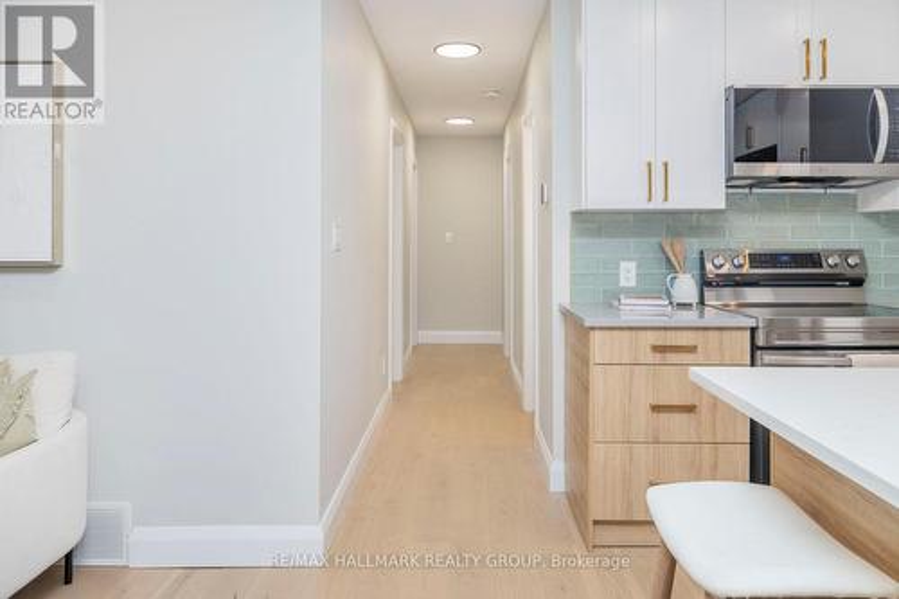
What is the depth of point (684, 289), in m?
2.683
